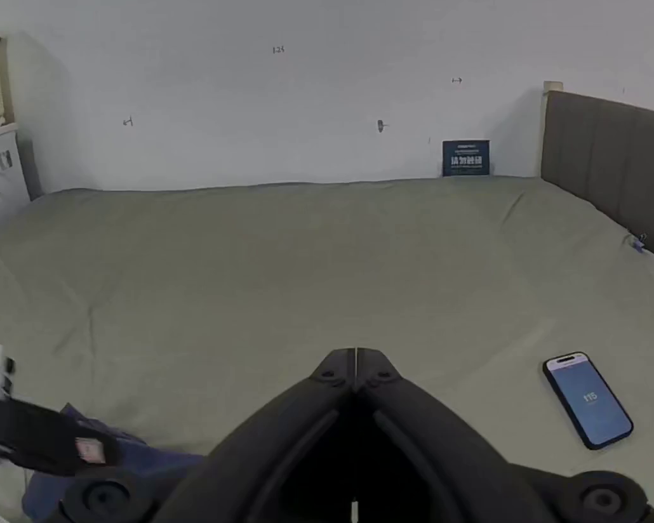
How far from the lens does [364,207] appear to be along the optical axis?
99.0cm

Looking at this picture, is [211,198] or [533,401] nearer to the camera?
[533,401]

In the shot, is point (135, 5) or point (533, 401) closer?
point (533, 401)

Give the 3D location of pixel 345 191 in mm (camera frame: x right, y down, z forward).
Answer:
(57, -222, 1132)

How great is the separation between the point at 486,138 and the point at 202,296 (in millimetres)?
1075

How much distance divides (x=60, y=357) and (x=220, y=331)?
0.948ft

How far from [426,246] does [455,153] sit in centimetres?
61.4

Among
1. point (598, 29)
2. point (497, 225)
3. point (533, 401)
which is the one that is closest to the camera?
point (533, 401)

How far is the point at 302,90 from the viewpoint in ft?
3.709

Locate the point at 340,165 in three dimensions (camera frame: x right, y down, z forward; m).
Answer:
(0.045, -0.339, 1.253)

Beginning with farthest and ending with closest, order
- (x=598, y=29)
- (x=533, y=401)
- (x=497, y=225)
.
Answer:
(x=598, y=29), (x=497, y=225), (x=533, y=401)

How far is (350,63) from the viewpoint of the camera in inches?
42.25

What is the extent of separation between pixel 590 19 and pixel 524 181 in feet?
2.367

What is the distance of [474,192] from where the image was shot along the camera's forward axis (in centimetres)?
101.6

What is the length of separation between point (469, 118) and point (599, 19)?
69.2 cm

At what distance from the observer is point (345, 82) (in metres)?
1.107

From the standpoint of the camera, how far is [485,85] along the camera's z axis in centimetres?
106.4

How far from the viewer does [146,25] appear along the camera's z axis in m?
1.038

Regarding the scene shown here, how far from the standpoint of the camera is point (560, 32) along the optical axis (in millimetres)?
925

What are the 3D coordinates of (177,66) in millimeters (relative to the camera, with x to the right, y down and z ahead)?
(-565, -681, 1113)

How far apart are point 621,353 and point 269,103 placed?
1206 mm

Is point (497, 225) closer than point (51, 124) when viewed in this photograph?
Yes

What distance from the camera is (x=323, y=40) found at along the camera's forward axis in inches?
41.00
